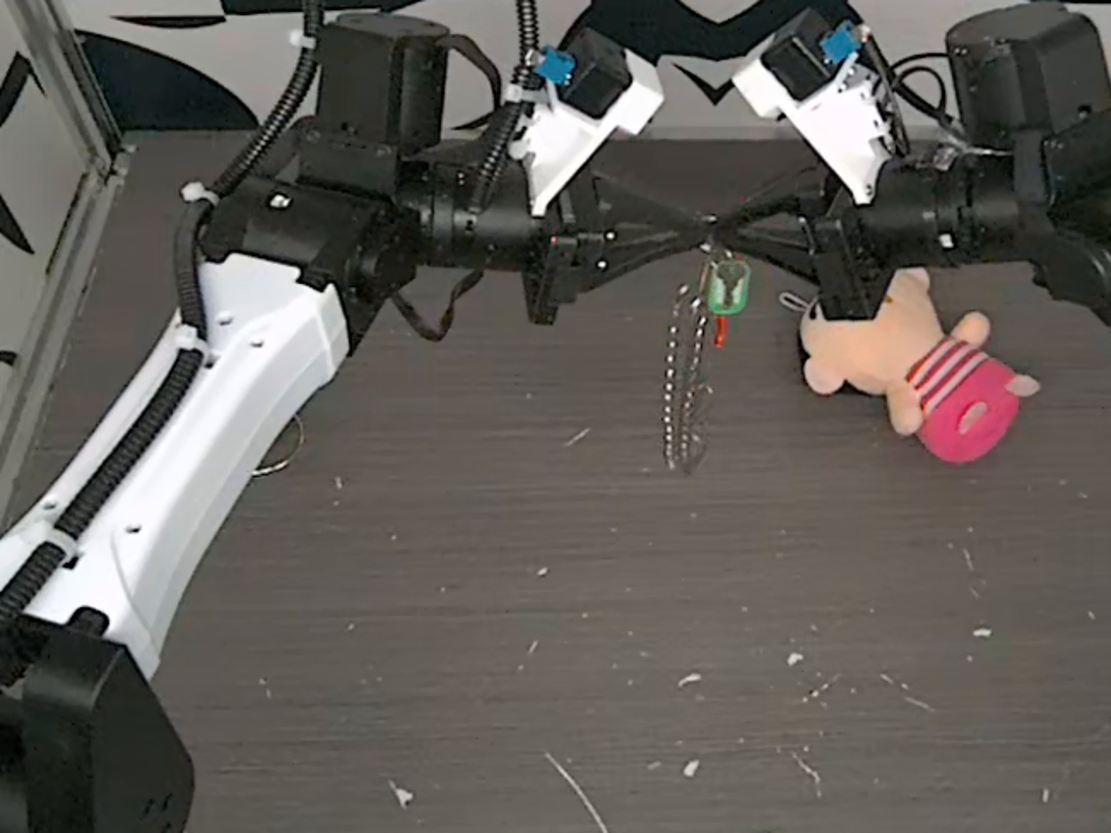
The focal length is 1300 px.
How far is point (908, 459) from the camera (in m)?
0.997
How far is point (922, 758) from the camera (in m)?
0.876
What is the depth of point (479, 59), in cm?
64.9
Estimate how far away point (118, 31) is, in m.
1.184
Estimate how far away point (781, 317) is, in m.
1.103
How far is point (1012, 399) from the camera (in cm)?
99.0
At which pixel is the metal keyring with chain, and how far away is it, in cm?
(686, 329), 79.1 cm
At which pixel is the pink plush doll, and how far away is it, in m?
(942, 389), 0.987 m
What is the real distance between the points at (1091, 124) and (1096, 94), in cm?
1.3
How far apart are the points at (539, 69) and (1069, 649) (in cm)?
57.8
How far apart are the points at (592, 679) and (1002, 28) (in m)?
0.545
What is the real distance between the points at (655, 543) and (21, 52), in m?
0.723
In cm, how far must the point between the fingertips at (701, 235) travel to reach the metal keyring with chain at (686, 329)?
8.1
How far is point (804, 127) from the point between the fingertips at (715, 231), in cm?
10.8
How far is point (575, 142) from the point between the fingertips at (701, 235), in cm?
10.9
